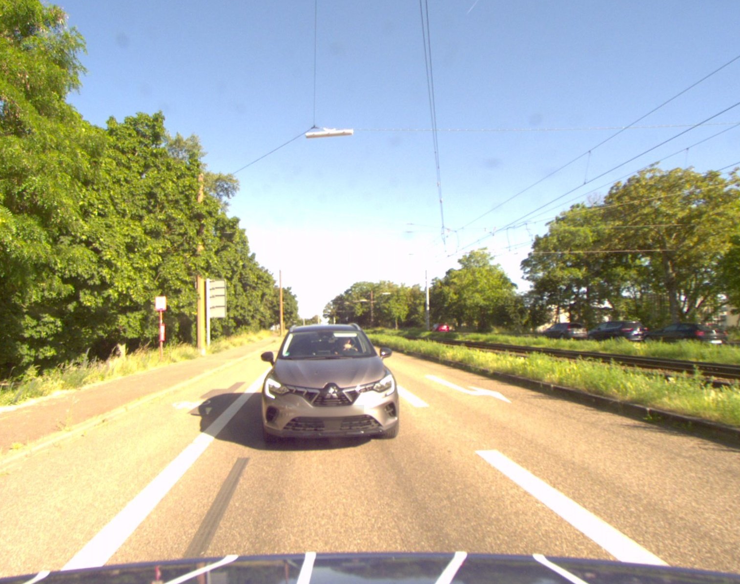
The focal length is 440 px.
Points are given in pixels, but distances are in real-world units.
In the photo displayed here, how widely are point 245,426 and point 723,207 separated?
4165 cm

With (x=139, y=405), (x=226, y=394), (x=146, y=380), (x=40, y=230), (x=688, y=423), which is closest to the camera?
(x=688, y=423)

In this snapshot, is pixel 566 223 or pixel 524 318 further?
pixel 524 318

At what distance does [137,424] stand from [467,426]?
19.4 feet

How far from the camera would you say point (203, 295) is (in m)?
25.6

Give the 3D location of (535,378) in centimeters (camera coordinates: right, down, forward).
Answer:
(373, 206, 1081)

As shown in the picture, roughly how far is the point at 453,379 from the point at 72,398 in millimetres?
10295

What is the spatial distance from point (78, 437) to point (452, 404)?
6841 millimetres

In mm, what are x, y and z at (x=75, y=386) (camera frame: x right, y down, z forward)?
(-8031, 2540, 10888)

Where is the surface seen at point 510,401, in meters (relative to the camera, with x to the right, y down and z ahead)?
(2.82, 2.30, 9.53)

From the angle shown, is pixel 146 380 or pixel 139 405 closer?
pixel 139 405

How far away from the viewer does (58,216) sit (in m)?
6.55

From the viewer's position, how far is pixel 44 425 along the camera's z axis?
7.06 meters

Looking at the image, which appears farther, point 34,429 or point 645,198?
point 645,198

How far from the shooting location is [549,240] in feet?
149

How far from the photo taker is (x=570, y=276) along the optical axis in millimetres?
49764

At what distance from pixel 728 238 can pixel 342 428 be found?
42843 millimetres

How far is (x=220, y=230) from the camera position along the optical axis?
1330 inches

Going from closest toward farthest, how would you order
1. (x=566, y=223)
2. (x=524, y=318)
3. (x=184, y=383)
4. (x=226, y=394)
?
(x=226, y=394) < (x=184, y=383) < (x=566, y=223) < (x=524, y=318)

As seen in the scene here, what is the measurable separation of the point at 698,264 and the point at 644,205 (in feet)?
27.9

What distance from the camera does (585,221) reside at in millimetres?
47276

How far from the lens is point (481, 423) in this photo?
24.4ft

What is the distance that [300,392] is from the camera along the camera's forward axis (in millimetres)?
5186
